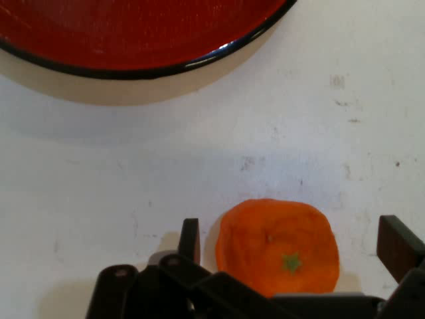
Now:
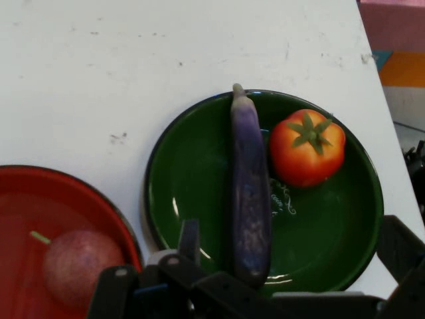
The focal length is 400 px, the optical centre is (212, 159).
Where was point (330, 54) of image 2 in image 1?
out of view
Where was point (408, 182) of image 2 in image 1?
out of view
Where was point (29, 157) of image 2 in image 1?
out of view
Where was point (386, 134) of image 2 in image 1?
out of view
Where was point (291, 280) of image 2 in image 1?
out of view
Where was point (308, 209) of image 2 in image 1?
out of view
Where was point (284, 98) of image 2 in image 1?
out of view
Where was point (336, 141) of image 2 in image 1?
out of view
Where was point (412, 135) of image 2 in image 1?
out of view
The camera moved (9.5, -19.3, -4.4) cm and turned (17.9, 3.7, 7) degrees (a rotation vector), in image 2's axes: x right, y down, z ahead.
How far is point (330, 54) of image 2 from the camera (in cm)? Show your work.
In image 1: out of view, so can't triangulate
Depth by eye: about 51.1 cm
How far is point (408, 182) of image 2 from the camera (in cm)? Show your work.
In image 1: out of view, so can't triangulate
Depth by eye: about 43.0 cm
